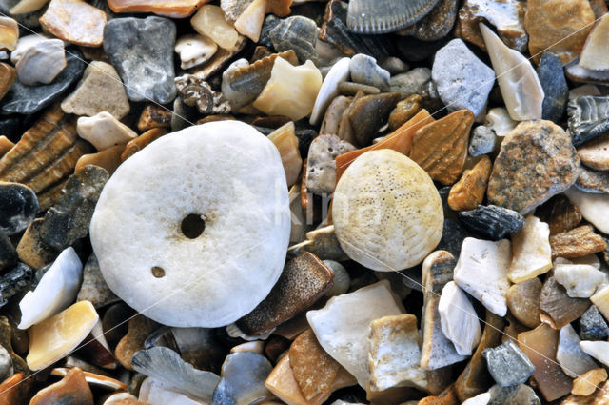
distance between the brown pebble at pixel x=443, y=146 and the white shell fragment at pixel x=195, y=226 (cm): 3.6
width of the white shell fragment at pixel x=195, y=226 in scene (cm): 2.9
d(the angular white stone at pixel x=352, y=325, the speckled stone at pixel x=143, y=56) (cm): 5.0
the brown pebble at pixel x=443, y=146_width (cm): 1.0
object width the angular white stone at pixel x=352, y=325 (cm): 1.2
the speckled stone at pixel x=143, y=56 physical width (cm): 1.0
